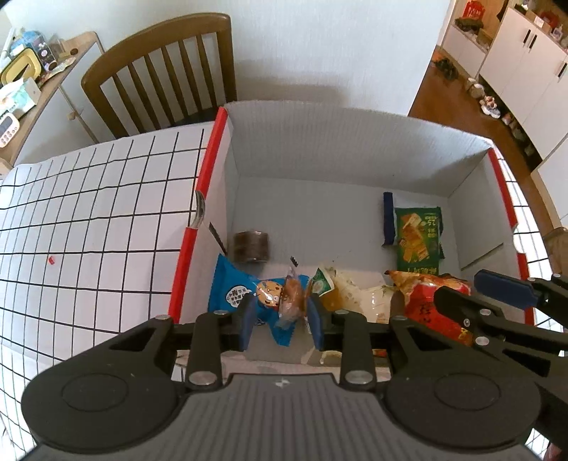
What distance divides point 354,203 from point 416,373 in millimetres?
252

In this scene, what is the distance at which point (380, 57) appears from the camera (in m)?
0.835

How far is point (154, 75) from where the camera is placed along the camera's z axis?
2.051ft

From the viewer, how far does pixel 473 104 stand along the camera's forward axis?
1.586 meters

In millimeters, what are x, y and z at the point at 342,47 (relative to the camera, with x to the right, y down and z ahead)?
(231, -710, 797)

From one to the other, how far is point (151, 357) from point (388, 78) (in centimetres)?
123.3

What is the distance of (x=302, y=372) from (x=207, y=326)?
172 mm

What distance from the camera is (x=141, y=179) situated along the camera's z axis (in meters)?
0.311

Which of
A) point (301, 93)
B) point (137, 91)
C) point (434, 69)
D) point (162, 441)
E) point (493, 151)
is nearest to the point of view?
point (162, 441)

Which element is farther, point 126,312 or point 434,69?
point 434,69

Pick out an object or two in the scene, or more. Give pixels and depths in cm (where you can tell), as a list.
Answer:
- dark round wrapped sweet (250, 246): 24.6 cm
- shiny red-orange foil bag (430, 298)
- navy-and-white pouch (389, 216): 27.3 cm
- glossy blue cookie bag (234, 291): 21.3 cm
- black grid (89, 213): 29.2 cm
- orange-brown snack (293, 298): 20.9 cm

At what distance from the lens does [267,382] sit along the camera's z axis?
0.058 metres

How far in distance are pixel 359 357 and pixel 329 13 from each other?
1004 millimetres

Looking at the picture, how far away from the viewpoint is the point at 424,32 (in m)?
0.691

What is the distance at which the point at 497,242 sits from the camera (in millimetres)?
196

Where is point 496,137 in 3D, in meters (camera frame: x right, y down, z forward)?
(1.663, -0.763, 1.441)

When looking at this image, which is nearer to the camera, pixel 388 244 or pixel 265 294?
pixel 265 294

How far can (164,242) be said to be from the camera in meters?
0.276
